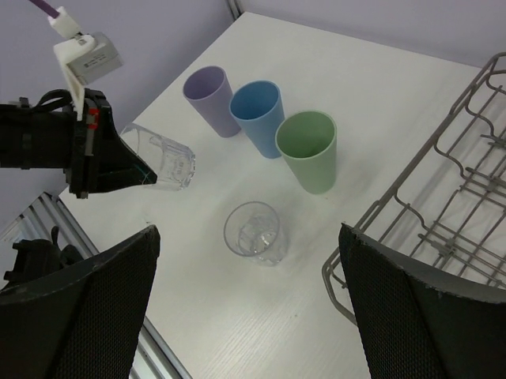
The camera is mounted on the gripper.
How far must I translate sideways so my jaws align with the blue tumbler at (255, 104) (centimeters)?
Close to 1.2 cm to the right.
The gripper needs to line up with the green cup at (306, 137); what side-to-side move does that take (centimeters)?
Roughly 9.1 cm to the right for the green cup at (306, 137).
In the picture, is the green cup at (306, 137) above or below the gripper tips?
In the picture, the green cup at (306, 137) is above the gripper tips.
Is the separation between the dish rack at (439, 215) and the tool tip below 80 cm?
yes
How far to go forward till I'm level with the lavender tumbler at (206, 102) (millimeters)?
394 mm.
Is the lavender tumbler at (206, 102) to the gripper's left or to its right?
Left.
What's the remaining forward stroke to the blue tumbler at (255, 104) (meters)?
About 0.394 m.
